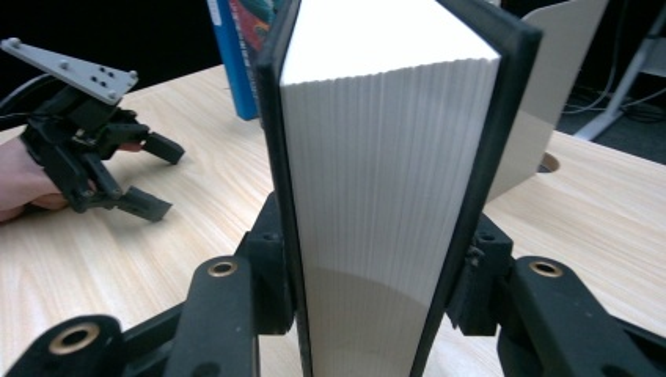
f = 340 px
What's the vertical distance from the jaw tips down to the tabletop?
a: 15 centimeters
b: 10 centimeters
a
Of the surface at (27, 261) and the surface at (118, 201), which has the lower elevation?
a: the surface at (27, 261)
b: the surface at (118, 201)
a
